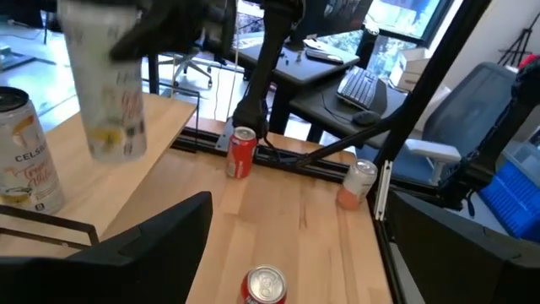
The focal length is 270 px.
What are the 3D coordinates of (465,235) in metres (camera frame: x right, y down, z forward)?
(0.049, 0.020, 0.068)

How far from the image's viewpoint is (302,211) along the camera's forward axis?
0.655 meters

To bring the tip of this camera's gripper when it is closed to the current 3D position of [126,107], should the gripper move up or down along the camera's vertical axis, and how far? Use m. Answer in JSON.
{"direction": "up", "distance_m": 0.064}

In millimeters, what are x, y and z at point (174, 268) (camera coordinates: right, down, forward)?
(-28, 32, 77)

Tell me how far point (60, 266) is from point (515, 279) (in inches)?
3.29

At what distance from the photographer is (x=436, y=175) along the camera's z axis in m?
1.274

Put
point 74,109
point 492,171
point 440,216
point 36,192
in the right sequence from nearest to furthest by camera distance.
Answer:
1. point 440,216
2. point 36,192
3. point 492,171
4. point 74,109

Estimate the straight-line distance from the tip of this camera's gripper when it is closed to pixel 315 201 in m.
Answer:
0.599

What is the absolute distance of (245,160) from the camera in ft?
2.175

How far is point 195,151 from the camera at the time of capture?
0.744m

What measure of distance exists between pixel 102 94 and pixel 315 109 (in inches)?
31.14

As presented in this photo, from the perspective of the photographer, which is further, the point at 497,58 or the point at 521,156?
the point at 497,58

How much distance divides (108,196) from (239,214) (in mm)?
279

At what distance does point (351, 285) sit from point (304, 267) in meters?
0.097

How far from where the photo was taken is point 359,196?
0.666 metres

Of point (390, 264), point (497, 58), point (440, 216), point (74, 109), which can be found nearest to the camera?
point (440, 216)

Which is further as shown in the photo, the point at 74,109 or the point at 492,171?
the point at 74,109

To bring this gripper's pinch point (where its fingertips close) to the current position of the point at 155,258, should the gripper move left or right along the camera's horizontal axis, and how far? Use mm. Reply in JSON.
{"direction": "left", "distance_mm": 39}

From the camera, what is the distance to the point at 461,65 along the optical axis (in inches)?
121.44

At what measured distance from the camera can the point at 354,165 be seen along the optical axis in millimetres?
652

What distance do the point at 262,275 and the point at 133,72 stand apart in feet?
0.971

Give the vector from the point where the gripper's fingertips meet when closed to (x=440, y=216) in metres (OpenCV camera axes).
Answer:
(0.040, -0.001, -0.029)

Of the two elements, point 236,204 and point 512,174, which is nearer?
point 236,204

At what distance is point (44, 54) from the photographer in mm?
2747

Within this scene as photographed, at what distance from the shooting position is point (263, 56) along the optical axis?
2.064ft

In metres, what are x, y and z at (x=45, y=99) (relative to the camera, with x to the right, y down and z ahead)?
(-1.824, -0.448, 2.175)

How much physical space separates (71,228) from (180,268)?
1.030 feet
